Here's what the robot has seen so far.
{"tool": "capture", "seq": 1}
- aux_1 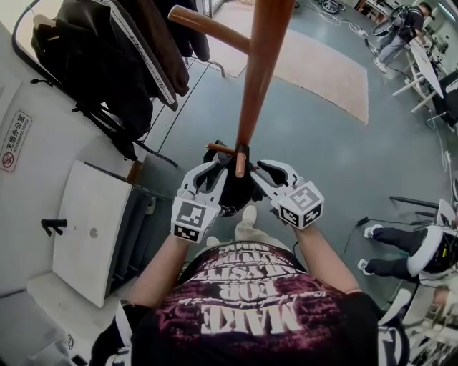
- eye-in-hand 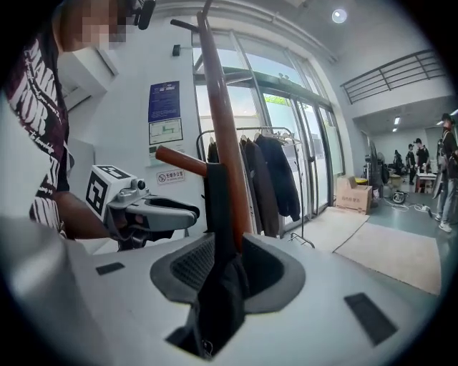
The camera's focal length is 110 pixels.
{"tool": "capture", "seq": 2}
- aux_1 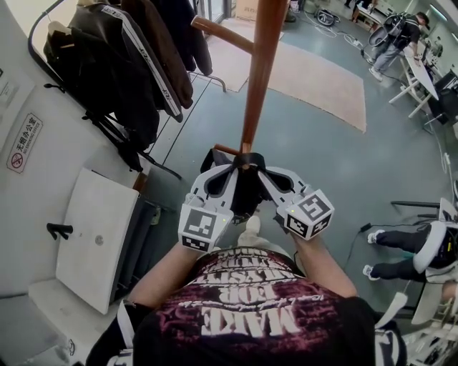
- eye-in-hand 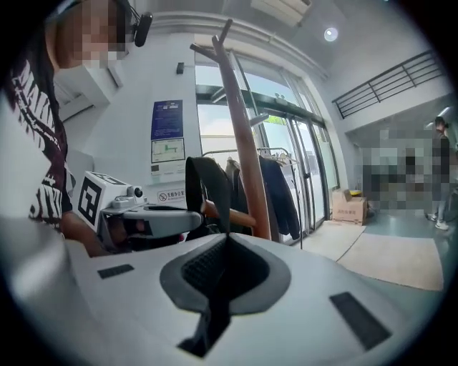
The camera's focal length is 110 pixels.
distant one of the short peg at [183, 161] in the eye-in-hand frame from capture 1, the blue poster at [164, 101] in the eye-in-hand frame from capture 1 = blue poster
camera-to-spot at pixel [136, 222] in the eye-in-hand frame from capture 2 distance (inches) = 4.3
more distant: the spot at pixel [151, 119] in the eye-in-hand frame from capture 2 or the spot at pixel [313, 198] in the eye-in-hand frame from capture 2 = spot at pixel [313, 198] in the eye-in-hand frame from capture 2
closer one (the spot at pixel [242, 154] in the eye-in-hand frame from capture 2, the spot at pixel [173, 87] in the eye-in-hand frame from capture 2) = spot at pixel [242, 154] in the eye-in-hand frame from capture 2
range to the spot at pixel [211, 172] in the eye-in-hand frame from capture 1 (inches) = 5.3
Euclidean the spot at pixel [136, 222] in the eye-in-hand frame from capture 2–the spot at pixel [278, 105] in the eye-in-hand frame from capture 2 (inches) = 96.4
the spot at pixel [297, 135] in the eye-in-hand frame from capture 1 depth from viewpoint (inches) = 63.4
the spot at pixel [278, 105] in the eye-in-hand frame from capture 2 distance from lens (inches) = 67.1
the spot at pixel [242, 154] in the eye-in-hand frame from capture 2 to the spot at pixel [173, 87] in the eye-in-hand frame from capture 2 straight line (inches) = 55.1
